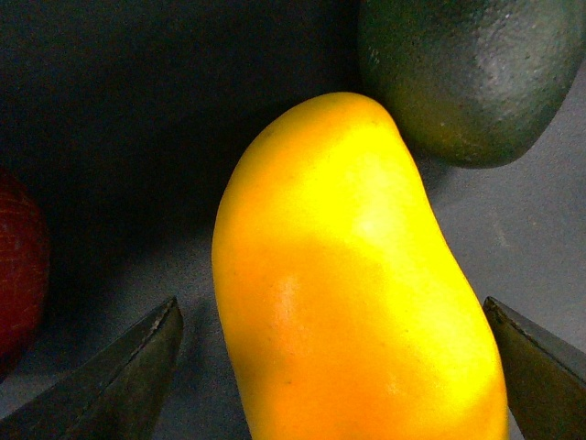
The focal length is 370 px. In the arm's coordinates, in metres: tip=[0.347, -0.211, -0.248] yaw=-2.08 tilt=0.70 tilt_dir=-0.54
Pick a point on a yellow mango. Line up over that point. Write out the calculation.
Yellow mango: pixel (348, 293)
Going straight down, the gripper lands at: (322, 306)
Gap right in the image ~ 0.003 m
Gap up in the image ~ 0.004 m
Image right, in the arm's axes = (cos(yaw), sin(yaw)) = (cos(-2.08), sin(-2.08)) = (-0.487, -0.873)
Image up, in the arm's axes = (-sin(yaw), cos(yaw)) = (0.873, -0.487)
Move = gap right * image right + gap up * image up = 0.003 * (-0.487, -0.873) + 0.004 * (0.873, -0.487) = (0.002, -0.005) m
New position = tip + move = (0.347, -0.211) + (0.002, -0.005) = (0.349, -0.216) m
Distance to move = sqrt(0.002**2 + (-0.005)**2) = 0.005 m
Lined up before the move (within 0.02 m)? 0.005 < 0.02, so yes
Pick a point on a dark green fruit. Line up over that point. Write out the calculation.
Dark green fruit: pixel (467, 74)
Going straight down, the gripper lands at: (322, 306)
Gap right in the image ~ 0.030 m
Gap up in the image ~ 0.053 m
Image right, in the arm's axes = (cos(yaw), sin(yaw)) = (cos(-2.08), sin(-2.08)) = (-0.487, -0.873)
Image up, in the arm's axes = (-sin(yaw), cos(yaw)) = (0.873, -0.487)
Move = gap right * image right + gap up * image up = 0.030 * (-0.487, -0.873) + 0.053 * (0.873, -0.487) = (0.032, -0.052) m
New position = tip + move = (0.347, -0.211) + (0.032, -0.052) = (0.379, -0.263) m
Distance to move = sqrt(0.032**2 + (-0.052)**2) = 0.061 m
Lined up before the move (within 0.02 m)? 0.061 >= 0.02, so no
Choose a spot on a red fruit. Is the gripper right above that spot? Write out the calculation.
Red fruit: pixel (18, 266)
Going straight down, the gripper lands at: (322, 306)
Gap right in the image ~ -0.073 m
Gap up in the image ~ 0.008 m
Image right, in the arm's axes = (cos(yaw), sin(yaw)) = (cos(-2.08), sin(-2.08)) = (-0.487, -0.873)
Image up, in the arm's axes = (-sin(yaw), cos(yaw)) = (0.873, -0.487)
Move = gap right * image right + gap up * image up = -0.073 * (-0.487, -0.873) + 0.008 * (0.873, -0.487) = (0.043, 0.060) m
New position = tip + move = (0.347, -0.211) + (0.043, 0.060) = (0.390, -0.151) m
Distance to move = sqrt(0.043**2 + 0.060**2) = 0.074 m
Lined up (within 0.02 m)? 0.074 >= 0.02, so no
